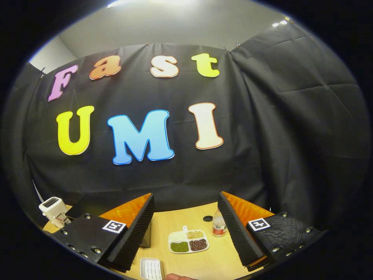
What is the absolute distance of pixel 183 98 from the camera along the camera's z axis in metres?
0.684

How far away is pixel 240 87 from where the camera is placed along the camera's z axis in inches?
29.38

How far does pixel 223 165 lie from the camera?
70.3 cm

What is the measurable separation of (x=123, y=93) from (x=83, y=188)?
68.9cm

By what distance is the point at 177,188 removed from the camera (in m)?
0.637

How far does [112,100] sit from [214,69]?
0.726 m

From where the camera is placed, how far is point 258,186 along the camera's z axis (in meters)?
0.693

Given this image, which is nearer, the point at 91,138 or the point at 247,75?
the point at 91,138

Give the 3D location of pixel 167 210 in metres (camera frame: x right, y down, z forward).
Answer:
(-0.105, 0.464, 0.607)

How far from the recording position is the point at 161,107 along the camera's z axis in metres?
0.648

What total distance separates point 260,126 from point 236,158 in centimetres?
28.3

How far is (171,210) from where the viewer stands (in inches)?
24.04

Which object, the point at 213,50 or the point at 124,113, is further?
the point at 213,50

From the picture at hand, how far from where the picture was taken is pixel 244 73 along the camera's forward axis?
0.739 metres

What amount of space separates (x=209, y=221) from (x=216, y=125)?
23.33 inches

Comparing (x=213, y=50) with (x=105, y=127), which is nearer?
(x=105, y=127)

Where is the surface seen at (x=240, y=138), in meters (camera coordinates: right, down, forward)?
(0.345, -0.011, 0.734)
